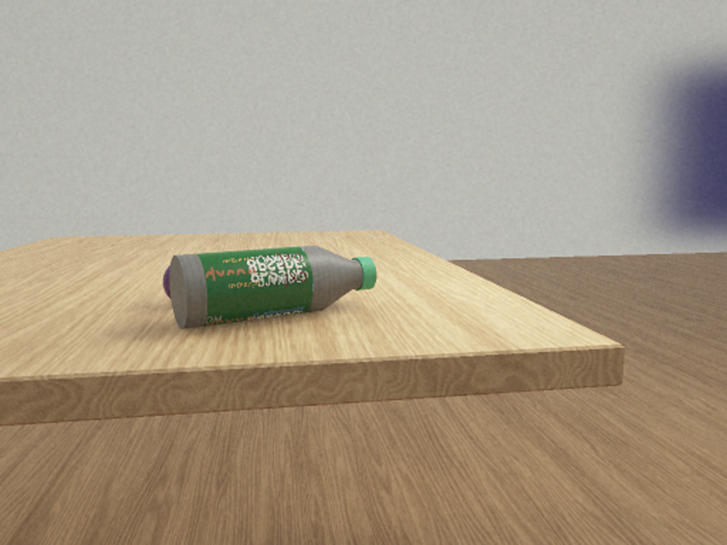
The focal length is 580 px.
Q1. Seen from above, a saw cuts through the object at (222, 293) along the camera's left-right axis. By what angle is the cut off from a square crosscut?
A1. 60 degrees

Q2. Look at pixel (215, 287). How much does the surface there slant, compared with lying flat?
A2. 78 degrees

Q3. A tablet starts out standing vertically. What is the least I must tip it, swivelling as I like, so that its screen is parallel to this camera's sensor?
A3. 9 degrees

